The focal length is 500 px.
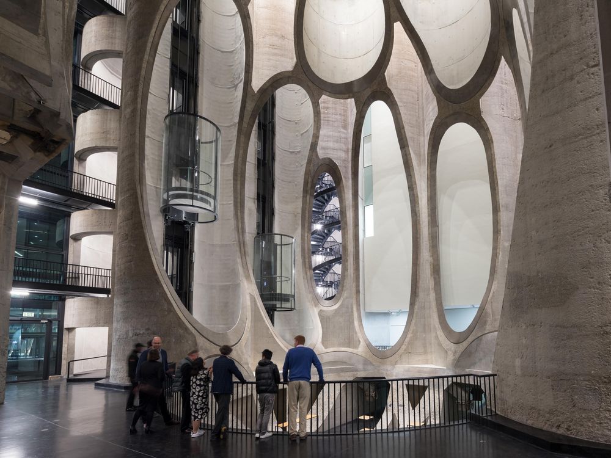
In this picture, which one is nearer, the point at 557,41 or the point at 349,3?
the point at 557,41

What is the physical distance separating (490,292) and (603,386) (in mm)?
11159

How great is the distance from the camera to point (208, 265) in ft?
68.3

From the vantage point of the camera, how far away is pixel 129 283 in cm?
1507

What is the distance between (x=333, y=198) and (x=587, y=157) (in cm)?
3552

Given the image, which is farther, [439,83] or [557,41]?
[439,83]

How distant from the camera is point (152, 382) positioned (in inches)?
323

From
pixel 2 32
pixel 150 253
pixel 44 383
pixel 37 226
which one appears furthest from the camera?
pixel 37 226

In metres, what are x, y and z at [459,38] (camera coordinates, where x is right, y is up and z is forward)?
(5.72, 7.08, 18.38)

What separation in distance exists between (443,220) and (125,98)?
14.4 meters

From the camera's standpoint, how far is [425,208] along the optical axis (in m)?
21.9

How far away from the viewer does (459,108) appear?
61.4ft

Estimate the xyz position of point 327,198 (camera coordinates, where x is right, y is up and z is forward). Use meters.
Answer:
(1.77, 2.47, 40.44)

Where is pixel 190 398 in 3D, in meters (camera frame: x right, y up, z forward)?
(-1.95, -2.89, 8.44)

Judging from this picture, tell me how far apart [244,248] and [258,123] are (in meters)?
12.9

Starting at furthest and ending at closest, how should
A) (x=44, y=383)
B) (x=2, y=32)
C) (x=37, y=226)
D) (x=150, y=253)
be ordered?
(x=37, y=226)
(x=44, y=383)
(x=150, y=253)
(x=2, y=32)

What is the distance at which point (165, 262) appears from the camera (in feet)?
67.9

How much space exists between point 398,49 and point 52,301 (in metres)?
19.5

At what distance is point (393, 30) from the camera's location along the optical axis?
19.4 m

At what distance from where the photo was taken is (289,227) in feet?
85.7

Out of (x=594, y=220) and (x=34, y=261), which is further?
(x=34, y=261)

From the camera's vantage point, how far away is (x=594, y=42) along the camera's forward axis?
7.18m

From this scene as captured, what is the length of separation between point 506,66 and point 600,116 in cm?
1485
